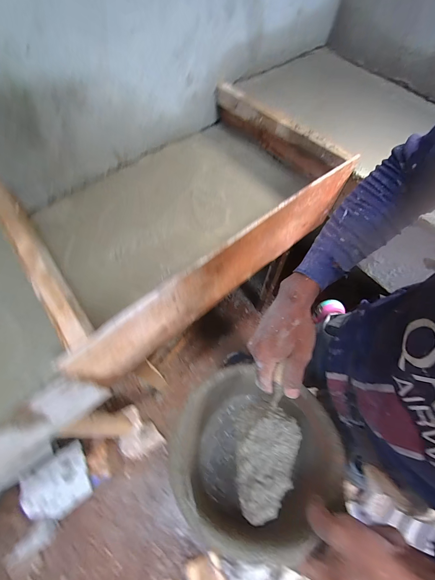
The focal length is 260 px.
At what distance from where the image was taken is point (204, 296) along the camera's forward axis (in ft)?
2.038

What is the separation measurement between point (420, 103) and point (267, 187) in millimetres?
614

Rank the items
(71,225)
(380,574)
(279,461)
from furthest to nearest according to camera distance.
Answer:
1. (71,225)
2. (279,461)
3. (380,574)

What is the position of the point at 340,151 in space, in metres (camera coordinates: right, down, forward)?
(0.308, -0.346, 0.640)

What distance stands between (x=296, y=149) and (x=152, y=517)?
145.0 cm

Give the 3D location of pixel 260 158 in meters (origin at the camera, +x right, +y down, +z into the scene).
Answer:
(0.136, -0.416, 0.812)

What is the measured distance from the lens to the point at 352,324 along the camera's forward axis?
0.490 metres

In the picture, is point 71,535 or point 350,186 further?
point 71,535

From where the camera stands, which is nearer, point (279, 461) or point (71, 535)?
point (279, 461)

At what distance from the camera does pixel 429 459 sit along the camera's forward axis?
0.256 meters

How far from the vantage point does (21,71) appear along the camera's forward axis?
491 mm

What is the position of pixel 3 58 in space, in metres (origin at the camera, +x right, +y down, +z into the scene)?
(-0.385, -0.416, 0.462)

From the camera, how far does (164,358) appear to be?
4.226 feet

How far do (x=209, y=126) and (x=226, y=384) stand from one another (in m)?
0.854

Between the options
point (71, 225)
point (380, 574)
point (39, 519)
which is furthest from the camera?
point (39, 519)

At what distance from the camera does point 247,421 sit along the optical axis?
0.368 meters

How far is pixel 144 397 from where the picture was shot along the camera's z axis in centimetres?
125.2

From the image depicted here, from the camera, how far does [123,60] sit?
57.3cm

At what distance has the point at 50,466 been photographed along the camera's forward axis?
0.988 m

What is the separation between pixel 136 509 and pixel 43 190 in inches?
48.46

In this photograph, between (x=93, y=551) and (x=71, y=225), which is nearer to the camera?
(x=71, y=225)

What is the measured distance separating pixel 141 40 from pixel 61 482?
1429 mm

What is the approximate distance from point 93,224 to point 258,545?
2.365 feet
